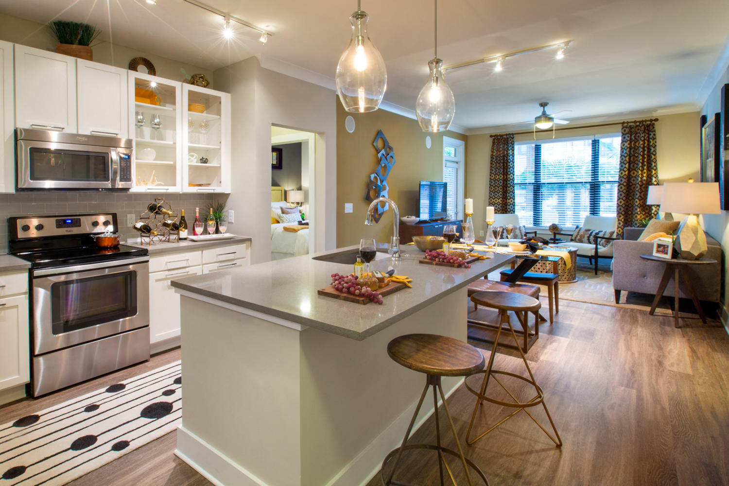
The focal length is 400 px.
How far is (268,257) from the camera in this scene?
398cm

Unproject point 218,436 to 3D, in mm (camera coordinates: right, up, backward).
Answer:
(-660, -875, -1792)

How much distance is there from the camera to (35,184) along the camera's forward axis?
106 inches

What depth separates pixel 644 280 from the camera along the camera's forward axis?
4480 millimetres

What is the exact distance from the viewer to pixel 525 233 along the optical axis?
759cm

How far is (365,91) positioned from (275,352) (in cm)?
115

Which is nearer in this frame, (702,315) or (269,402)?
(269,402)

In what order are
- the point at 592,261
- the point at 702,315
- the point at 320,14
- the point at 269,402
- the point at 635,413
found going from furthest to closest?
the point at 592,261, the point at 702,315, the point at 320,14, the point at 635,413, the point at 269,402

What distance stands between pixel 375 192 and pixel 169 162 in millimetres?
2669

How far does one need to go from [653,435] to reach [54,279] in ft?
11.9

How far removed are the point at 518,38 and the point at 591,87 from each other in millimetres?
2243

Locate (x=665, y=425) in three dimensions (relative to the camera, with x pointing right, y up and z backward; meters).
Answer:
(1.69, -1.02, -2.22)

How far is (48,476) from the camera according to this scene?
71.5 inches

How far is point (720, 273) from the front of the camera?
4.08 meters

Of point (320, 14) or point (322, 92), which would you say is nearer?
point (320, 14)

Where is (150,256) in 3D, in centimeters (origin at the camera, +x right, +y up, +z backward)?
(-165, -10, -307)

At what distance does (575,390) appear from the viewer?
104 inches

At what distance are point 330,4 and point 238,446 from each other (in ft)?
8.90

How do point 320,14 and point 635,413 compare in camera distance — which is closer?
point 635,413

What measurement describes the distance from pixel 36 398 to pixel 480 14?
13.0 feet

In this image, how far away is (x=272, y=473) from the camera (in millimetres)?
1562

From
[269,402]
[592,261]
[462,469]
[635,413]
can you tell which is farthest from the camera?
[592,261]

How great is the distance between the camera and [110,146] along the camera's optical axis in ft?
9.97
